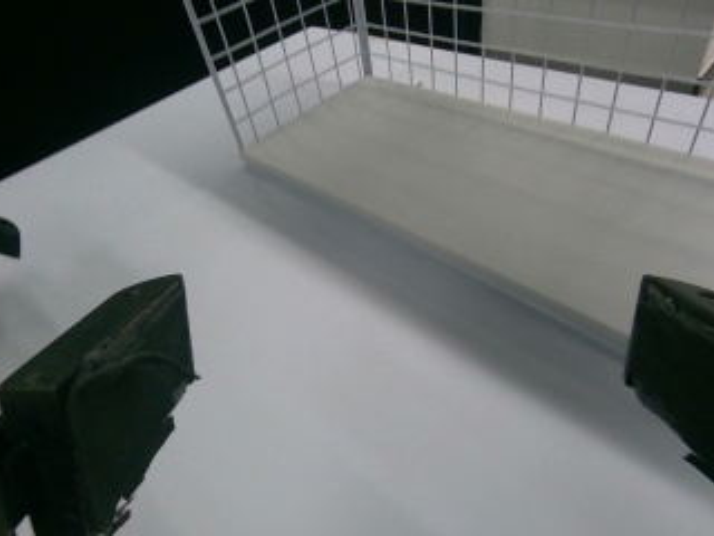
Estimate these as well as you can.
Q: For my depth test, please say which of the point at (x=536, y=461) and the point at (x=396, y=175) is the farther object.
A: the point at (x=396, y=175)
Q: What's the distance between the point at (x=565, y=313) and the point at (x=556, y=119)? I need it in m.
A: about 0.20 m
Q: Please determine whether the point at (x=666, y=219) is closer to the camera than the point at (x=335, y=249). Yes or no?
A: yes
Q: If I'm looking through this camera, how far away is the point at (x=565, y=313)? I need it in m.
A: about 0.23 m
